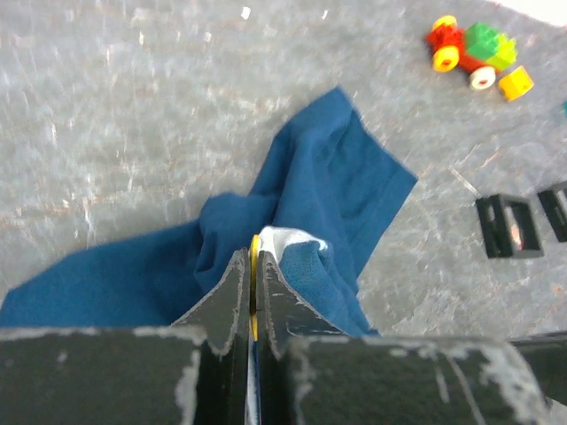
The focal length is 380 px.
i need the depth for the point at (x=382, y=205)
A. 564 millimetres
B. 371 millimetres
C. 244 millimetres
B.
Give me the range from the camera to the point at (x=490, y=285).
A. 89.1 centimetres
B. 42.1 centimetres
B.
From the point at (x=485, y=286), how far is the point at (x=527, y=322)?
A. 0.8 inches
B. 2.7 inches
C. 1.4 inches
B.
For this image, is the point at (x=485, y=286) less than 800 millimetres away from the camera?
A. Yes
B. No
A.
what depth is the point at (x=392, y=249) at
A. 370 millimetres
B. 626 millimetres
A.
